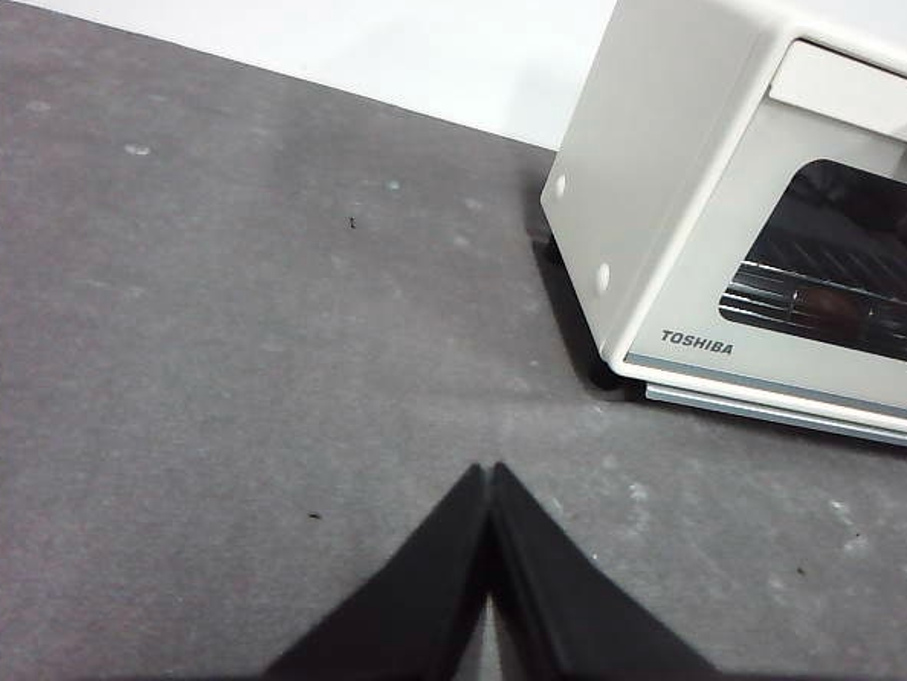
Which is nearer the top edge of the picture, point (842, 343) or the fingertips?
Point (842, 343) is closer to the top edge than the fingertips.
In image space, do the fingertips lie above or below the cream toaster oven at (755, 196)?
In the picture, the fingertips are below the cream toaster oven at (755, 196).
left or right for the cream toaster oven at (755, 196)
With the gripper as reference, the cream toaster oven at (755, 196) sits to the right.
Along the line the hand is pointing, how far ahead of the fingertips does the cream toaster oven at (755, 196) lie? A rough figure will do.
Only counting the approach direction, the cream toaster oven at (755, 196) is forward of the fingertip plane by 20 centimeters.
